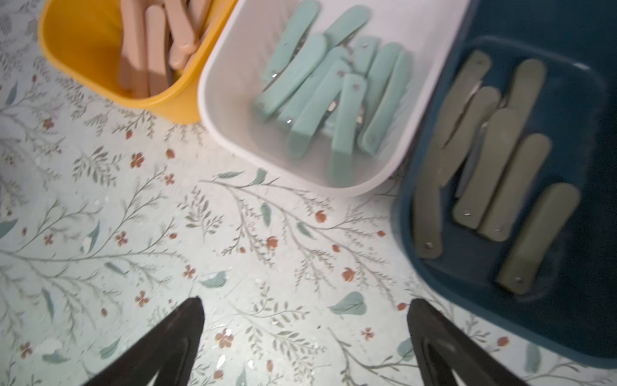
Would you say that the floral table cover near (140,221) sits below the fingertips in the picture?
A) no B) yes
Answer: A
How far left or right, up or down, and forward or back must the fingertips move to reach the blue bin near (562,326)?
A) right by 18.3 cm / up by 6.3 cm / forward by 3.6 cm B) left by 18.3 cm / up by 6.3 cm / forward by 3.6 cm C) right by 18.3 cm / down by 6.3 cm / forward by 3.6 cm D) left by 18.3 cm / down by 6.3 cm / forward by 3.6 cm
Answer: C
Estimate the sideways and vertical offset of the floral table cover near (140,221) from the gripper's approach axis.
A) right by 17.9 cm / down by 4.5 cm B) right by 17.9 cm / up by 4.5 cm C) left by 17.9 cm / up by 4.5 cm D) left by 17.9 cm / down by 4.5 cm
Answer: D
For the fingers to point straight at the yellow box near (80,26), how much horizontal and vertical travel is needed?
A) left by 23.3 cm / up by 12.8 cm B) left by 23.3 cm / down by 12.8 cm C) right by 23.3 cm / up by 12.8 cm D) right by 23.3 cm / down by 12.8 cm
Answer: A
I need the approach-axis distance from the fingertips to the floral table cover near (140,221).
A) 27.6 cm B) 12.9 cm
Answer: B
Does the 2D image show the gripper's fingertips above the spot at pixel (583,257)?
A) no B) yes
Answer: A
